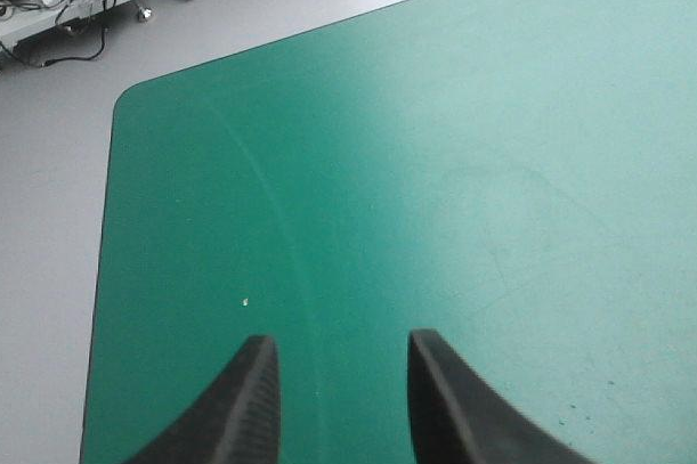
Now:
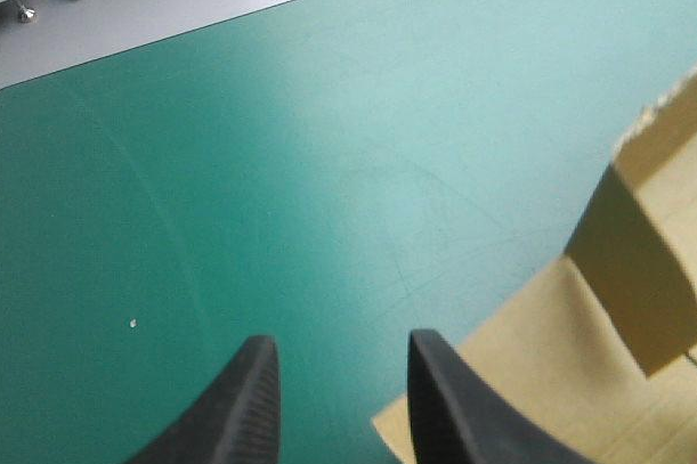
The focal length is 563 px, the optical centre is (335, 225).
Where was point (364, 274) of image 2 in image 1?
[464, 269]
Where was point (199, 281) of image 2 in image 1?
[305, 266]
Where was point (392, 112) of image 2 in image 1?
[499, 111]
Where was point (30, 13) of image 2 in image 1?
[147, 13]
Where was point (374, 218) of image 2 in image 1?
[476, 215]
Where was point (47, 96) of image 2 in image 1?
[174, 92]
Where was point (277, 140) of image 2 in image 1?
[383, 137]
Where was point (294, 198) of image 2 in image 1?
[398, 193]
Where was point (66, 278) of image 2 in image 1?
[188, 257]
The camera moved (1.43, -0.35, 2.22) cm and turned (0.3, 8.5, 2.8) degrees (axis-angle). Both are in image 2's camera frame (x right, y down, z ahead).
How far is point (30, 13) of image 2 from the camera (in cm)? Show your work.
Match in image 1: (147, 13)
Lens distortion: small
With the camera's turn undone = (147, 13) rotated by (-0.3, -8.5, -2.8) degrees = (38, 15)
Shift in x = 38 - 30 = 8 px, too small to triangulate
Depth ~ 189.2 cm
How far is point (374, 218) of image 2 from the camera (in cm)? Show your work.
Match in image 1: (476, 215)
Lens distortion: small
With the camera's turn undone = (476, 215) rotated by (-0.3, -8.5, -2.8) degrees = (389, 213)
Shift in x = 389 - 374 = 15 px
Pixels from centre = 389 - 335 = 54 px
Depth = (focal length * move right - pixels from centre * move ahead) / shift = (563 * 1.43 - 54 * 2.22) / 15 = (805.09 - 119.88) / 15 = 685.21 / 15 = 45.7 cm
